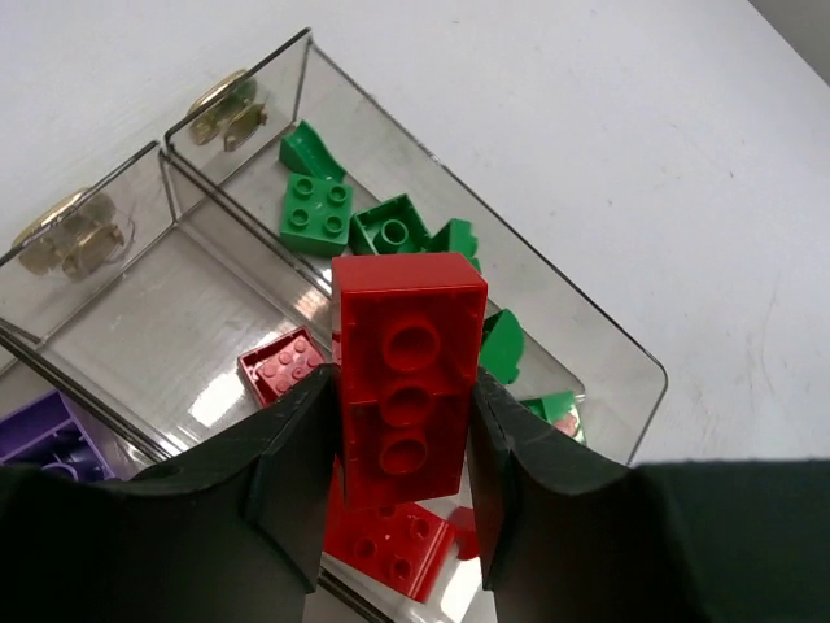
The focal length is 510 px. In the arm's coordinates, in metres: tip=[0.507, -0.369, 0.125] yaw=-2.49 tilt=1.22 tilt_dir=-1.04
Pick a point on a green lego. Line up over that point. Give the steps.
Green lego: pixel (318, 204)
Where the gripper would land: (398, 374)
Gap right in the image ≈ -0.018 m
Gap up in the image ≈ 0.093 m
Image right, in the arm's axes = (cos(yaw), sin(yaw)) = (cos(-2.49), sin(-2.49)) = (-0.795, -0.606)
Image up, in the arm's axes = (-sin(yaw), cos(yaw)) = (0.606, -0.795)
Move = gap right · image right + gap up · image up = -0.018 · (-0.795, -0.606) + 0.093 · (0.606, -0.795) = (0.071, -0.063) m
Goal = tip + move = (0.507, -0.369) + (0.071, -0.063) = (0.578, -0.432) m
Distance to move = √(0.071² + (-0.063)²) = 0.095 m
Already lined up (within 0.02 m)? 0.095 ≥ 0.02, so no
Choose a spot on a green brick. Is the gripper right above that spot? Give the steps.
Green brick: pixel (457, 236)
Where the gripper would land: (398, 374)
Gap right in the image ≈ 0.034 m
Gap up in the image ≈ 0.065 m
Image right, in the arm's axes = (cos(yaw), sin(yaw)) = (cos(-2.49), sin(-2.49)) = (-0.795, -0.606)
Image up, in the arm's axes = (-sin(yaw), cos(yaw)) = (0.606, -0.795)
Move = gap right · image right + gap up · image up = 0.034 · (-0.795, -0.606) + 0.065 · (0.606, -0.795) = (0.012, -0.072) m
Goal = tip + move = (0.507, -0.369) + (0.012, -0.072) = (0.519, -0.441) m
Distance to move = √(0.012² + (-0.072)²) = 0.073 m
Lined up (within 0.02 m)? 0.073 ≥ 0.02, so no
